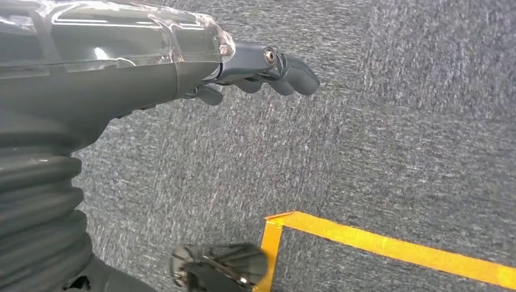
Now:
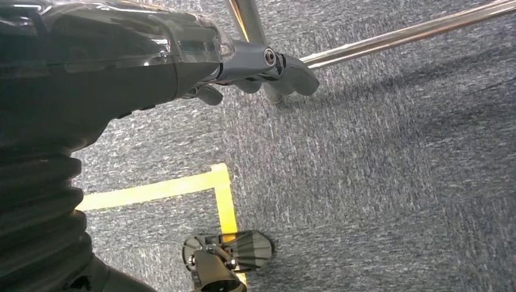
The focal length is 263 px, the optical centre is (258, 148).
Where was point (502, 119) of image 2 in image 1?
out of view
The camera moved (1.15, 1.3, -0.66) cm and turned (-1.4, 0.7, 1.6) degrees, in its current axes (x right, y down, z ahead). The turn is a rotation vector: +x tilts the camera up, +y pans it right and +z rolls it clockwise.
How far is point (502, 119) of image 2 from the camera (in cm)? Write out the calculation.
Same point in image 1: out of view, so can't triangulate
Estimated depth ≈ 52.4 cm
